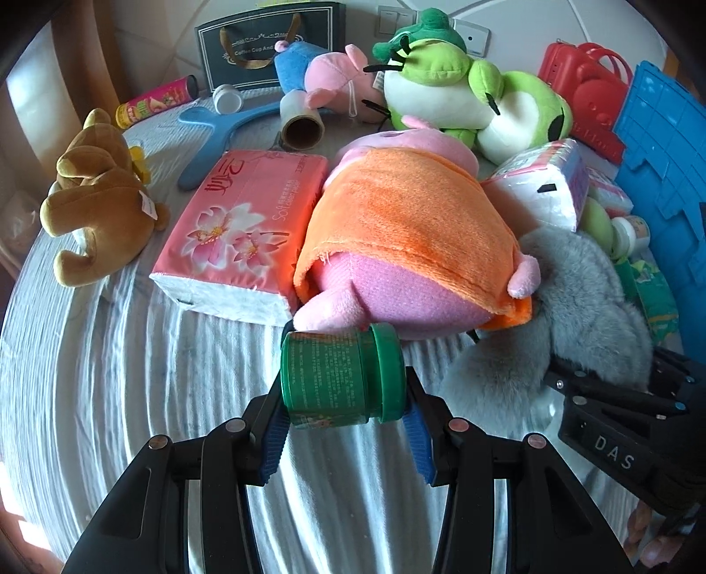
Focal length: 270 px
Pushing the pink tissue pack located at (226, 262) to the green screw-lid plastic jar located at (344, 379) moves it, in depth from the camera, closer
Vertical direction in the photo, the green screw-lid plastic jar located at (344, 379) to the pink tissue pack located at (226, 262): up.
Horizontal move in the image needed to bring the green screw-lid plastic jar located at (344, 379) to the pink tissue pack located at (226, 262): left.
